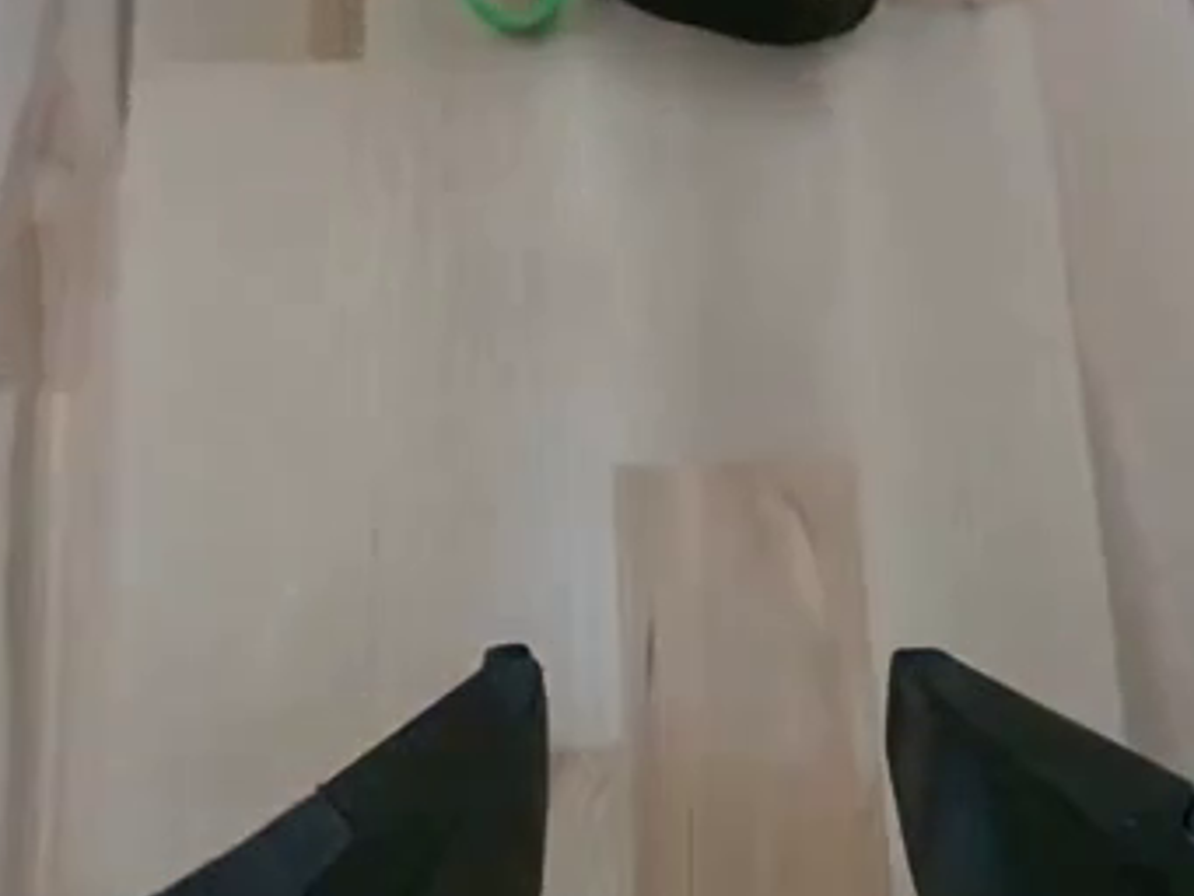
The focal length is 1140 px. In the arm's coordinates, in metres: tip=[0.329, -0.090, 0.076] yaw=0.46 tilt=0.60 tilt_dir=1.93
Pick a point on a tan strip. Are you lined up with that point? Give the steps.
Tan strip: at (761, 859)
Where the gripper would land, going straight down: (646, 734)
Offset right in the image ~ 0.019 m
Offset up in the image ~ -0.021 m
Image right, in the arm's axes = (cos(yaw), sin(yaw)) = (cos(0.46), sin(0.46)) = (0.896, 0.444)
Image up, in the arm's axes = (-sin(yaw), cos(yaw)) = (-0.444, 0.896)
Move = offset right * image right + offset up * image up = 0.019 * (0.896, 0.444) + (-0.021) * (-0.444, 0.896) = (0.026, -0.010) m
Target = tip + move = (0.329, -0.090) + (0.026, -0.010) = (0.355, -0.100) m
Length of the move = sqrt(0.026**2 + (-0.010)**2) = 0.028 m
Lined up (within 0.02 m)? 0.028 >= 0.02, so no
